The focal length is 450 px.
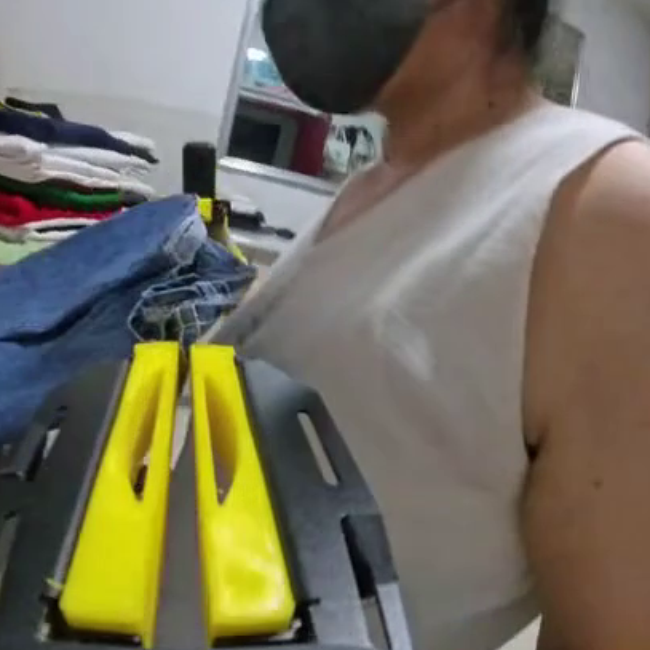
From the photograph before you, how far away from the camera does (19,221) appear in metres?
0.827

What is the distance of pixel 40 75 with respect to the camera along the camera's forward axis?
1746mm

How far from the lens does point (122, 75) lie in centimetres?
189.2

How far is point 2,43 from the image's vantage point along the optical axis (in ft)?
5.290

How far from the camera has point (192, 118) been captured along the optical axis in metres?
2.079

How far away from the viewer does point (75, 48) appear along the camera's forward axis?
1.765m

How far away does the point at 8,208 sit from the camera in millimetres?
826

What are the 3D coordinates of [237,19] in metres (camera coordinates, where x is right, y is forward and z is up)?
(-0.357, 1.986, 1.564)

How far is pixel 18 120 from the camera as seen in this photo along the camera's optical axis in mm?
787

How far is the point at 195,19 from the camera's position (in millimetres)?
1917
